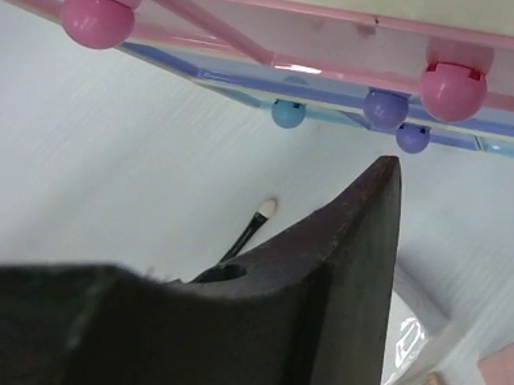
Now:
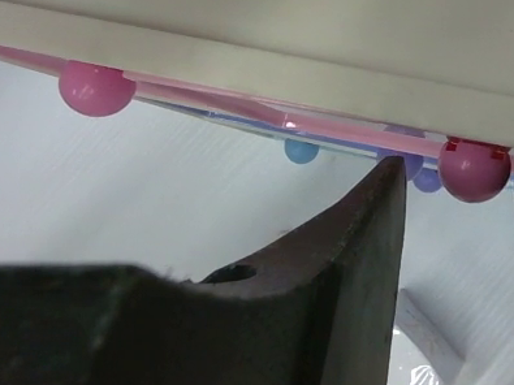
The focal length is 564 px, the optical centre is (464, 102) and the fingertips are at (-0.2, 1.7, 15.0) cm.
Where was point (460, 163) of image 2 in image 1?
[439, 85]
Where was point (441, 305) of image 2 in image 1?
[426, 265]
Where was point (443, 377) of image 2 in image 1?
[428, 331]
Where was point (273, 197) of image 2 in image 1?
[261, 164]
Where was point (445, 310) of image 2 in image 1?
[430, 270]
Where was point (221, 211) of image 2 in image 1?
[209, 180]
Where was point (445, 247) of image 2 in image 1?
[430, 211]
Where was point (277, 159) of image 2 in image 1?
[265, 127]
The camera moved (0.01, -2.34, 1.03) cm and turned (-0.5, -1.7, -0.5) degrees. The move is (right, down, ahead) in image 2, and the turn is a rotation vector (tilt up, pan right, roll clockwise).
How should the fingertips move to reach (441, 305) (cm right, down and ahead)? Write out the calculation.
In image 1: (426, 265)
Lens distortion: small
Without the rotation = (426, 265) rotated by (0.5, 1.7, 0.5) degrees = (441, 259)
Parallax in y = 259 - 305 = -46 px
Pixels from centre = 259 - 102 = 157 px
Depth = (focal length * move down - pixels from centre * move ahead) / parallax = (564 * (-2.34) - 157 * 1.03) / (-46) = (-1319.76 - 161.71) / (-46) = -1481.47 / (-46) = 32.2 cm
Right of the camera = (x - centre x) * depth / focal length = (441 - 464) * 32.2 / 564 = -1.3 cm
Down from the camera = (y - centre y) * depth / focal length = (305 - 102) * 32.2 / 564 = 11.6 cm
From the fingertips = (right, down, depth) - fingertips = (-1.3, 11.6, 32.2) - (-0.2, 1.7, 15.0) = (-1.1, 9.9, 17.2) cm
Between the fingers? no
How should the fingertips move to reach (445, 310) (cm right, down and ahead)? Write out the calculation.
In image 1: (430, 270)
Lens distortion: small
Without the rotation = (430, 270) rotated by (0.5, 1.7, 0.5) degrees = (445, 264)
Parallax in y = 264 - 310 = -46 px
Pixels from centre = 264 - 102 = 162 px
Depth = (focal length * move down - pixels from centre * move ahead) / parallax = (564 * (-2.34) - 162 * 1.03) / (-46) = (-1319.76 - 166.86) / (-46) = -1486.62 / (-46) = 32.3 cm
Right of the camera = (x - centre x) * depth / focal length = (445 - 464) * 32.3 / 564 = -1.1 cm
Down from the camera = (y - centre y) * depth / focal length = (310 - 102) * 32.3 / 564 = 11.9 cm
From the fingertips = (right, down, depth) - fingertips = (-1.1, 11.9, 32.3) - (-0.2, 1.7, 15.0) = (-0.9, 10.2, 17.3) cm
Between the fingers? no
